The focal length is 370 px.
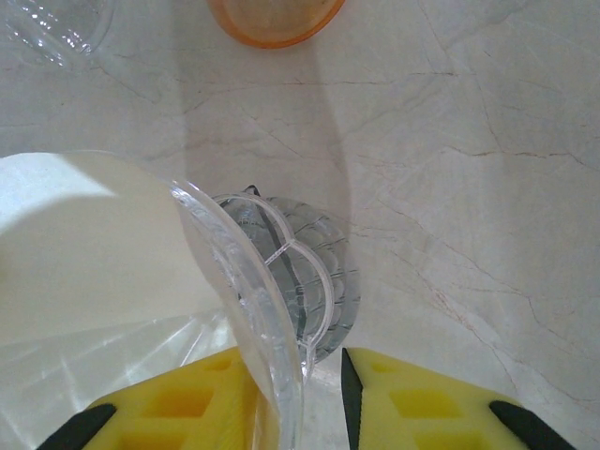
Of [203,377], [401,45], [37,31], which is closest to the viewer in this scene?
[203,377]

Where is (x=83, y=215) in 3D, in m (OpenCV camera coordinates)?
(-0.053, -0.003, 0.092)

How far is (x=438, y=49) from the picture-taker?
0.230 meters

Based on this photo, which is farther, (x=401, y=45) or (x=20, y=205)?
(x=401, y=45)

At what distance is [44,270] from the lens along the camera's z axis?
0.103 m

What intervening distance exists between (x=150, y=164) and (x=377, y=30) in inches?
7.37

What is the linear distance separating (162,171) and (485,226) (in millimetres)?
226

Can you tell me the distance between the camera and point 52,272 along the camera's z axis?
0.103 meters

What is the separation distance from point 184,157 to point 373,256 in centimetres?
15.4

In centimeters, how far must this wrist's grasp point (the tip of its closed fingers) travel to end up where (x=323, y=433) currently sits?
18.4

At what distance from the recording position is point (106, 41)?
0.290 meters

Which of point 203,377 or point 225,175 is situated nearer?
point 203,377

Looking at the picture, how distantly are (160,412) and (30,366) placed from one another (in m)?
0.069

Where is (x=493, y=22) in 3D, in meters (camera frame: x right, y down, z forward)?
(0.121, -0.125, 0.223)

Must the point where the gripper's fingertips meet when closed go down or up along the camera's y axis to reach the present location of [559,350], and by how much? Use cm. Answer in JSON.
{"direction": "down", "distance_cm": 3.7}

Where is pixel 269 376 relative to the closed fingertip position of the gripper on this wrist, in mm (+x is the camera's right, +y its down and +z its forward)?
(-6, -8, -26)

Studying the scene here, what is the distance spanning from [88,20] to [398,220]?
0.290 metres

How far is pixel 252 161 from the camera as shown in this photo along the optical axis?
0.259 m

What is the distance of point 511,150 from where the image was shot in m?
0.219

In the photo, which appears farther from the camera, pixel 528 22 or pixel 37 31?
pixel 37 31

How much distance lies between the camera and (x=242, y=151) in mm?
261

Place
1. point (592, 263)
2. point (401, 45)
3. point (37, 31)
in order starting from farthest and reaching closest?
1. point (37, 31)
2. point (401, 45)
3. point (592, 263)

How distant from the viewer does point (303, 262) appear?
14.7 cm

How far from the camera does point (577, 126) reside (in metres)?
0.211

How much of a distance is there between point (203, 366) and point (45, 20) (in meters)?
0.357

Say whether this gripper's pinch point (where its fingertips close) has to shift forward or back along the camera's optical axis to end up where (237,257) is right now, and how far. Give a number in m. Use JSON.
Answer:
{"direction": "back", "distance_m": 0.023}

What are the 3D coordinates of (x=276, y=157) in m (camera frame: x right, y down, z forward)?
(-0.014, -0.047, 0.255)
